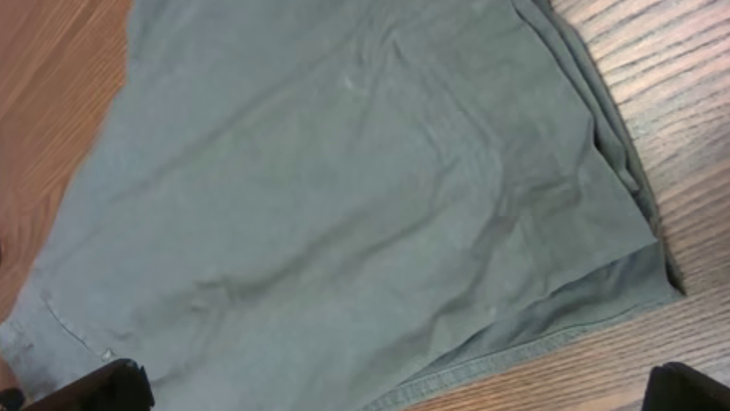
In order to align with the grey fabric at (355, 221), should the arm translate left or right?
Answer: The answer is left.
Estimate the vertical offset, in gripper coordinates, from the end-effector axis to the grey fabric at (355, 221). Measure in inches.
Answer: Shift 2.7 inches down.
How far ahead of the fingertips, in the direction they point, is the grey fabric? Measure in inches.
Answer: About 7.8 inches, forward only.
